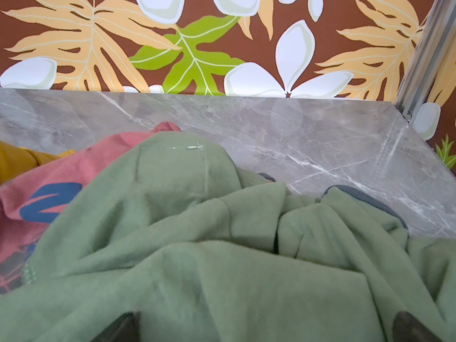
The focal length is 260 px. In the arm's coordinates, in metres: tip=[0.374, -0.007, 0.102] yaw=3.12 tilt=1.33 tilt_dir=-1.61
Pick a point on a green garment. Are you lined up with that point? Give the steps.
Green garment: at (267, 281)
Spot straight below the gripper: (259, 328)
Error right in the image ≈ 0.002 m
Error up in the image ≈ 0.011 m
Image right, in the arm's axes = (cos(yaw), sin(yaw)) = (cos(3.12), sin(3.12)) = (-1.000, 0.022)
Image up, in the arm's axes = (-sin(yaw), cos(yaw)) = (-0.022, -1.000)
Move = error right × image right + error up × image up = 0.002 × (-1.000, 0.022) + 0.011 × (-0.022, -1.000) = (-0.002, -0.011) m
New position = tip + move = (0.374, -0.007) + (-0.002, -0.011) = (0.372, -0.018) m
Distance to move = √((-0.002)² + (-0.011)²) = 0.011 m
Lined up (within 0.02 m)? 0.011 < 0.02, so yes
